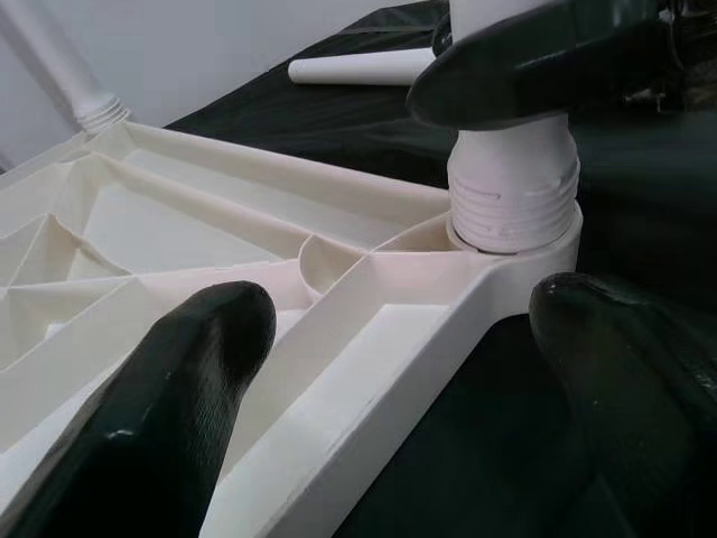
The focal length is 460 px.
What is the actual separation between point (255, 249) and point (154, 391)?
0.186 m

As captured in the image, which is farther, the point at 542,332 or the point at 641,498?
the point at 542,332

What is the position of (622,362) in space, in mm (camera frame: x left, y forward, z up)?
(-39, 70, -14)

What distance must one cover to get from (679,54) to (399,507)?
0.143 metres

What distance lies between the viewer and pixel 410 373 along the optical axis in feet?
0.486

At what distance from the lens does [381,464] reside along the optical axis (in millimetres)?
151

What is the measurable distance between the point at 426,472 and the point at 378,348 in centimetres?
4.7

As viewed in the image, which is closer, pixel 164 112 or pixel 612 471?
pixel 612 471

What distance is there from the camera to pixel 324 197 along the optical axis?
25.3 centimetres

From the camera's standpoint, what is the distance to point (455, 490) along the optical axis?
0.143 meters

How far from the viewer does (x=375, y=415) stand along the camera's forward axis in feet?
0.461

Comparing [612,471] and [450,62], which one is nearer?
[612,471]

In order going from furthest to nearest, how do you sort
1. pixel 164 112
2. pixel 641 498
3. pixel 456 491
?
pixel 164 112 → pixel 456 491 → pixel 641 498

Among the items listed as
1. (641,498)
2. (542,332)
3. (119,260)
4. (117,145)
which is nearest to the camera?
(641,498)

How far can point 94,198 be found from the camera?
35.3 centimetres

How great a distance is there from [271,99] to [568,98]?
0.446 meters

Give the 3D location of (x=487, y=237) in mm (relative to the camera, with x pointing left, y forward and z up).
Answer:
(-45, 168, 13)

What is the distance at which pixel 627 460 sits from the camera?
7.1cm

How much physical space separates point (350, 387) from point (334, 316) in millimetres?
28

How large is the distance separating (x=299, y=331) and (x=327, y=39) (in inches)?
23.10

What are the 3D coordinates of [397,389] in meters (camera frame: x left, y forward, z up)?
(-0.011, 0.145, -0.037)

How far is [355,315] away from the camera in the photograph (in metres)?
0.183

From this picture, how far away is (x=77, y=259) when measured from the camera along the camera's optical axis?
0.928 ft
